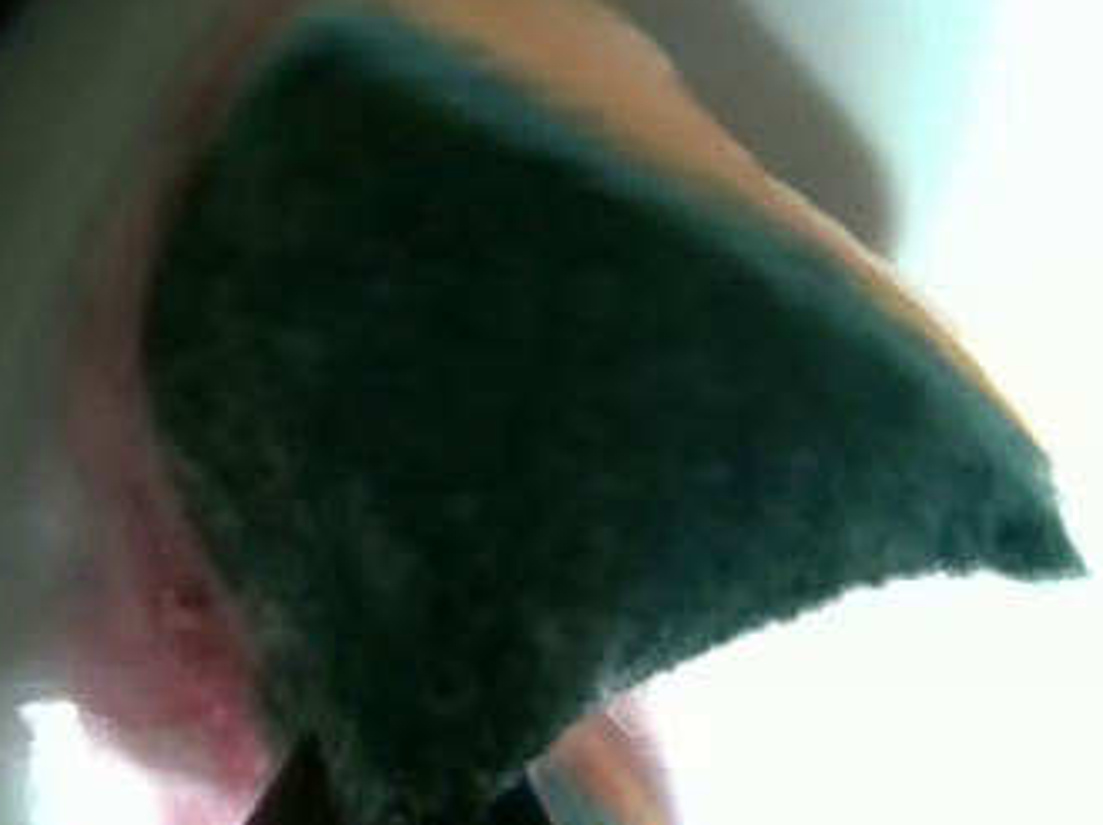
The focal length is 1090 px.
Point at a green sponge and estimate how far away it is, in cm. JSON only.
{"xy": [564, 434], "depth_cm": 8.3}
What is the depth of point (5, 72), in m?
0.084
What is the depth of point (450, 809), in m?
0.076
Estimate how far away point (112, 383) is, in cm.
9.4
